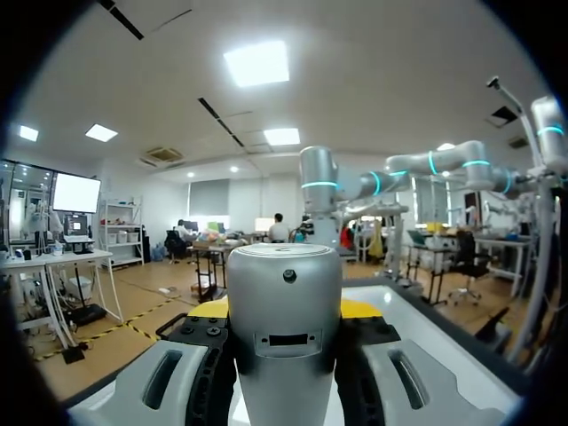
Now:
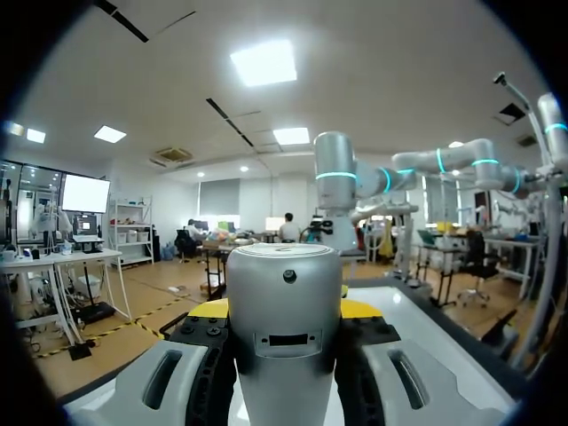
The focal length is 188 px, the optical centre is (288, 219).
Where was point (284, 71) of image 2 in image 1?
[277, 72]
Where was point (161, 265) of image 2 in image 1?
[151, 266]
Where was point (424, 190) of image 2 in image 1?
[414, 191]
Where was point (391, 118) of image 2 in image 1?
[382, 120]
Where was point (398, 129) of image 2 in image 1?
[389, 130]
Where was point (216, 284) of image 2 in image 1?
[206, 285]
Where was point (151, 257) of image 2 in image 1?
[141, 258]
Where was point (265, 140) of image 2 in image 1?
[256, 141]
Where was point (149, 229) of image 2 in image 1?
[139, 229]
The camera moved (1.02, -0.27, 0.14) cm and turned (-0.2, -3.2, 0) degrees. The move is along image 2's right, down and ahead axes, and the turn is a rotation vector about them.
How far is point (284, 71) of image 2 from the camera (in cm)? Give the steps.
In image 1: (277, 72)
Lens distortion: too large to triangulate
Estimated depth ≈ 151.9 cm
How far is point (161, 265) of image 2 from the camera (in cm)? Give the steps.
In image 1: (151, 266)
Lens distortion: too large to triangulate
Estimated depth ≈ 361.7 cm
